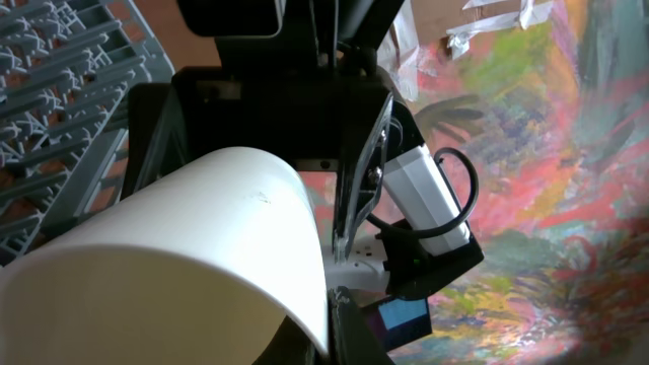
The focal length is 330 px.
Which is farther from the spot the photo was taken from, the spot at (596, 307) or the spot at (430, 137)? the spot at (596, 307)
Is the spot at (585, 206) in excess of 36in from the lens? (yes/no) yes
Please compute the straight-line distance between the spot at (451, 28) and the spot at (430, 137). 13.1in
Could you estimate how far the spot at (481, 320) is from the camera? 79.9in
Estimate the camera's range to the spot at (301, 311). 2.4in
